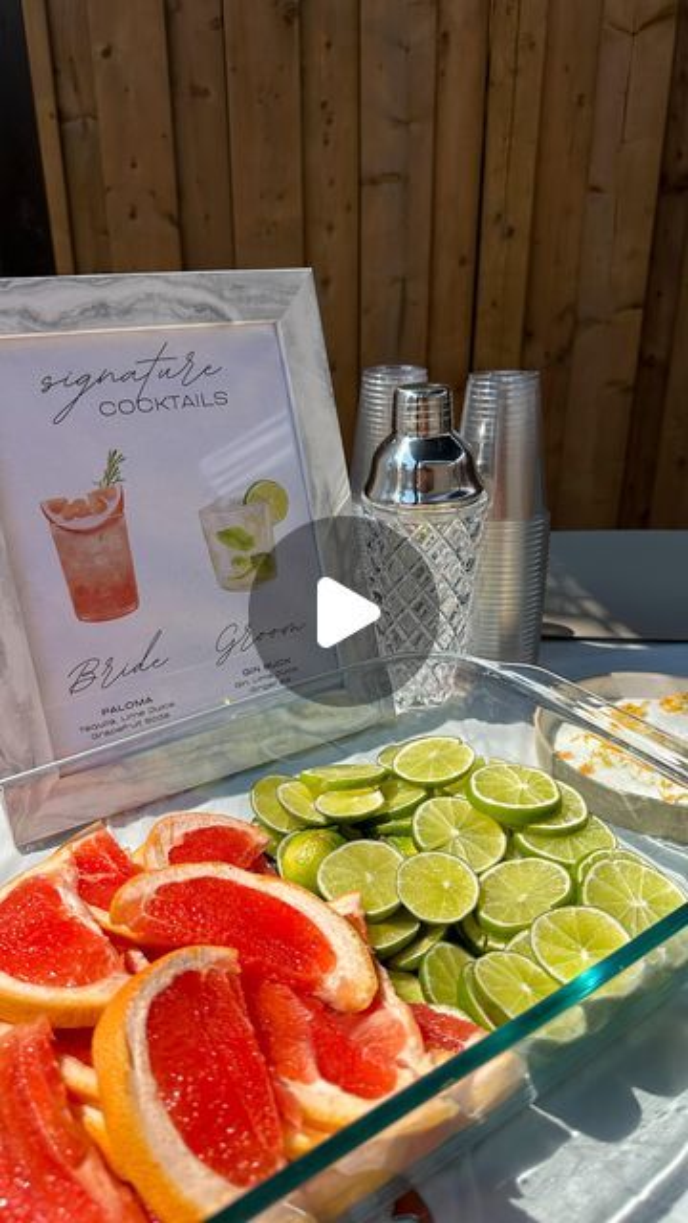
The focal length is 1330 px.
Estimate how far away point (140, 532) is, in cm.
82.2
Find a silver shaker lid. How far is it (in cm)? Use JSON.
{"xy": [423, 453], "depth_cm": 81.1}
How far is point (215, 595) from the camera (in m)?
0.852
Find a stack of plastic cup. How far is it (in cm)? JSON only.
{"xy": [507, 513], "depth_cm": 86.3}
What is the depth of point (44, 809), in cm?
76.6
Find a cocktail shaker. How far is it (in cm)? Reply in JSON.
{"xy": [427, 520], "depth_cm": 84.0}
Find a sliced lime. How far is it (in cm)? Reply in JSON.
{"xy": [566, 843], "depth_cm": 69.8}
